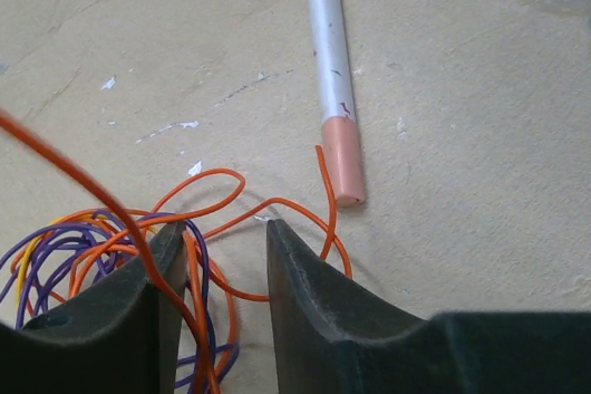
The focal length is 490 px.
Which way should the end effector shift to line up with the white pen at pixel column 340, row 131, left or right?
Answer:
Looks like right.
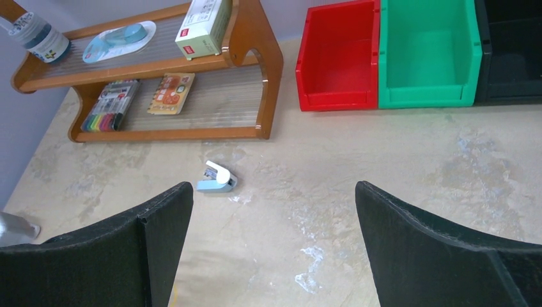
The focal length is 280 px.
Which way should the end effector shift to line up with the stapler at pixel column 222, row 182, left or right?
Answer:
Looks like left.
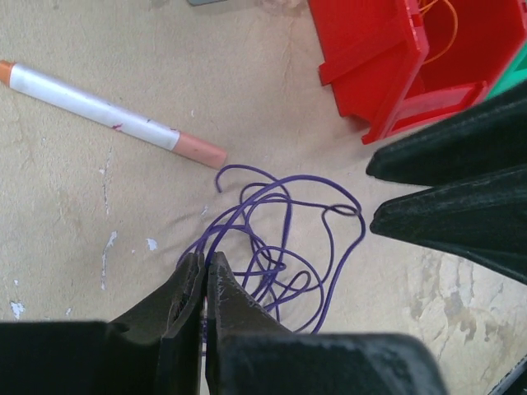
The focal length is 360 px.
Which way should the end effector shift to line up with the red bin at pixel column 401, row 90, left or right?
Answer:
Looks like right.
